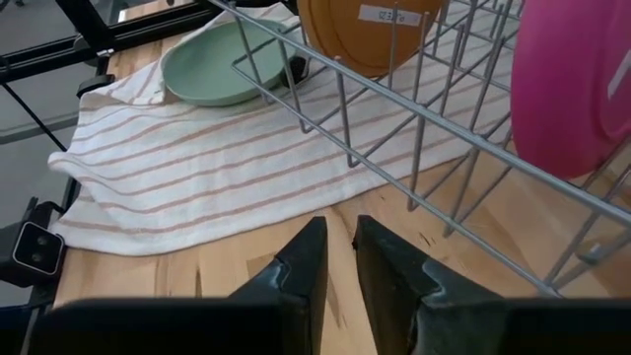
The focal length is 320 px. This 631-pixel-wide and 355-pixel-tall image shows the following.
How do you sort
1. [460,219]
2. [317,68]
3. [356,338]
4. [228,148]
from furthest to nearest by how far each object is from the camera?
[317,68]
[228,148]
[460,219]
[356,338]

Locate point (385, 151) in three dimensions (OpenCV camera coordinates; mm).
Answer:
(76, -26, 352)

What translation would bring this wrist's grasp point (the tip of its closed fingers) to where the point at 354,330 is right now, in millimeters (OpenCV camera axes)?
(20, 104, 142)

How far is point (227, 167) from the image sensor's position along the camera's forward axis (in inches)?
14.67

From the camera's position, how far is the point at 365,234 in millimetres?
92

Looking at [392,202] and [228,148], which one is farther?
[228,148]

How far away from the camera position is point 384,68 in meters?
0.310

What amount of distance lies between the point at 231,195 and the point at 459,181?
237 mm

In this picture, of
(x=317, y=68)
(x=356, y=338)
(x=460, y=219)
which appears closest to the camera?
(x=356, y=338)

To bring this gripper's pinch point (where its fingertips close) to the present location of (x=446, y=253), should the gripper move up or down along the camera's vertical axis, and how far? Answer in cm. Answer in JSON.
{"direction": "down", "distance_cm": 5.0}

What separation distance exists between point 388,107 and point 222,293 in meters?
0.275

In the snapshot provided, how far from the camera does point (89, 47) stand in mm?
581

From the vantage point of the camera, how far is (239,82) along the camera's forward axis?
46.2 centimetres

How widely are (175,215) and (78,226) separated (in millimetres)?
109

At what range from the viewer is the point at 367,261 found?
9.1 cm

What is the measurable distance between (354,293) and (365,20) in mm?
228

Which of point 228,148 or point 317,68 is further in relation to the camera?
point 317,68

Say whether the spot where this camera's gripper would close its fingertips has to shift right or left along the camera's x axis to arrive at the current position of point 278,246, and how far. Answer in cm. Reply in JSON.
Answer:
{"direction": "left", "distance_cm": 4.6}

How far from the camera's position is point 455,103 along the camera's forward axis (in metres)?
0.376

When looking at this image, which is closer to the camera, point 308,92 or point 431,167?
point 431,167

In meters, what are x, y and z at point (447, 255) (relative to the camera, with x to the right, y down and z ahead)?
(0.113, 0.070, 0.275)

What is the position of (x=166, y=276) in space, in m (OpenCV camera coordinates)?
(-0.142, 0.097, 0.303)

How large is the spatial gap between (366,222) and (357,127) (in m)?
0.293

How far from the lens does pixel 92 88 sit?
0.529 metres

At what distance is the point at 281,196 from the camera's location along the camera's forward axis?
0.338 metres

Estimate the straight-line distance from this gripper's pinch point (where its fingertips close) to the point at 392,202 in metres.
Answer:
0.215

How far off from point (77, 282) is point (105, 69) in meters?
0.409
